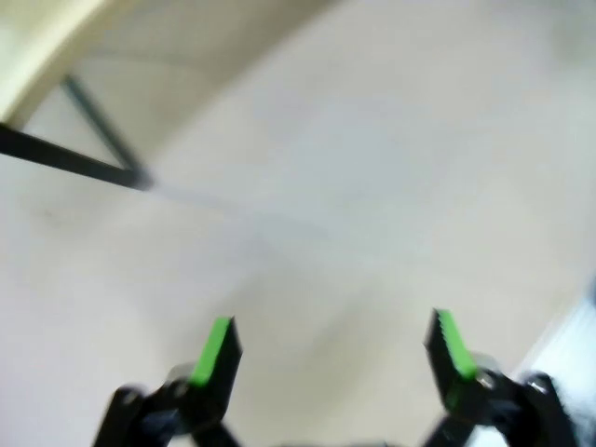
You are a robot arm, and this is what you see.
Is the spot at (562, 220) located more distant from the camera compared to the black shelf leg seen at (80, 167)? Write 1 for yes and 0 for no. 1
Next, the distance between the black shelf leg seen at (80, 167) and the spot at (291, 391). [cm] I'd say 21.9 centimetres.
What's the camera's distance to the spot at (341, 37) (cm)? About 25.0 centimetres.
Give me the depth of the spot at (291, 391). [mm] The depth is 248 millimetres.
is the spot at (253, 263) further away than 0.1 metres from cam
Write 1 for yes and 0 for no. 1
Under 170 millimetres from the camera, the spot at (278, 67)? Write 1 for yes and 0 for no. 0
